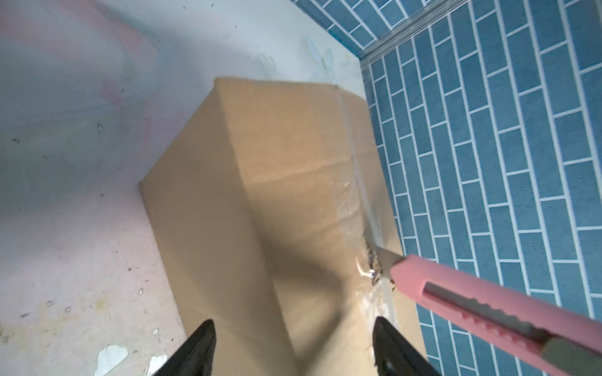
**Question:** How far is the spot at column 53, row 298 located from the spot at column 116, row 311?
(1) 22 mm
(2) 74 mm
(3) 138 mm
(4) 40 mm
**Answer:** (4)

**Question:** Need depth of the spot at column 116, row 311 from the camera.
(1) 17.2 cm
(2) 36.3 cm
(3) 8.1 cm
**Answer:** (1)

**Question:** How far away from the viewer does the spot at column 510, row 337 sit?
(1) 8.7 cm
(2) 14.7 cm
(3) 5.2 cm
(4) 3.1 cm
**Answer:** (1)

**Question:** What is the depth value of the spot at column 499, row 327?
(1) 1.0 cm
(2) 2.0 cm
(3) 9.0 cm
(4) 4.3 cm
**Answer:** (3)

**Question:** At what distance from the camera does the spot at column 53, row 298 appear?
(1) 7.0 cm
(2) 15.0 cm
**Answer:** (2)

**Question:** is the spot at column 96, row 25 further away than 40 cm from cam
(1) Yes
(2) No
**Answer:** (2)

